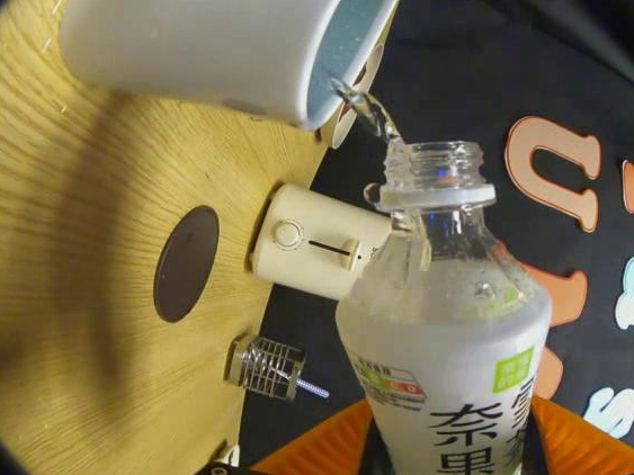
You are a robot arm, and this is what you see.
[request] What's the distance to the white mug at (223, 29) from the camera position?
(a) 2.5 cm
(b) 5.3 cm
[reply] b
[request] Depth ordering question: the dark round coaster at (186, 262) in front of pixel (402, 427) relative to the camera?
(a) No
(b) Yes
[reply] a
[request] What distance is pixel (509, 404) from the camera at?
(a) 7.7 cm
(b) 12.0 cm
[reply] a
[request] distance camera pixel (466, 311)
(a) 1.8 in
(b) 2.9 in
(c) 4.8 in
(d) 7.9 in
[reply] b
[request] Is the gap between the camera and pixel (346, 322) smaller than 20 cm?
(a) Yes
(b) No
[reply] a
